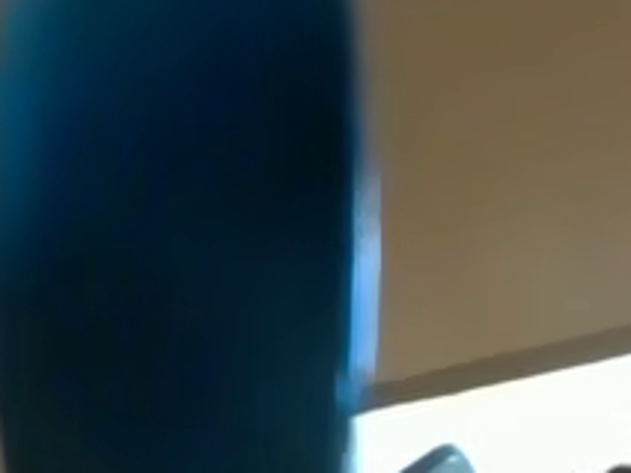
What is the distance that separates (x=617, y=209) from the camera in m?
0.964

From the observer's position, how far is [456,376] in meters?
1.025

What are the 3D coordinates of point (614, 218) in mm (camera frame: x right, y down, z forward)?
(289, -17, 968)

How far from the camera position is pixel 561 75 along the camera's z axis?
3.025 feet

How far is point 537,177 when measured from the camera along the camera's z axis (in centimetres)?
95.6

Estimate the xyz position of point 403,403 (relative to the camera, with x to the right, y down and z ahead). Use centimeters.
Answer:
(9.0, 17.6, 103.2)

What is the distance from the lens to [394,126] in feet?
3.093

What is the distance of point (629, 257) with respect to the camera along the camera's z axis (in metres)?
0.980

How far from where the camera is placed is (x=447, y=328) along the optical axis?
1016mm

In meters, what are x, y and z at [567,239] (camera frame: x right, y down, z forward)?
(0.246, 0.003, 0.977)

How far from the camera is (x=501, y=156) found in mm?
950

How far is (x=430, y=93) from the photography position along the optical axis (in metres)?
0.931
